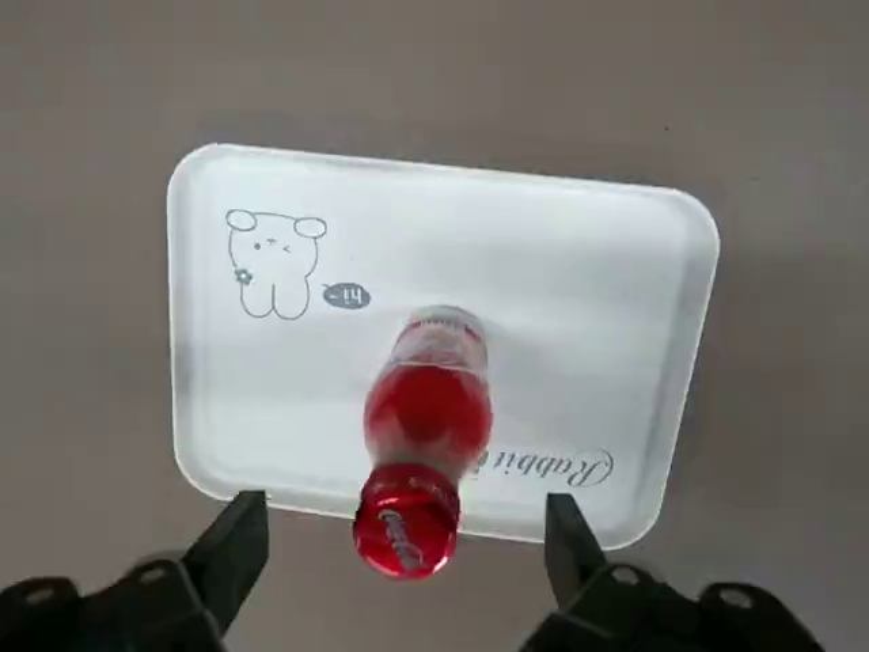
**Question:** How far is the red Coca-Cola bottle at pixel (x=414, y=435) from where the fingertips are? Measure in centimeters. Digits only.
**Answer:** 2.2

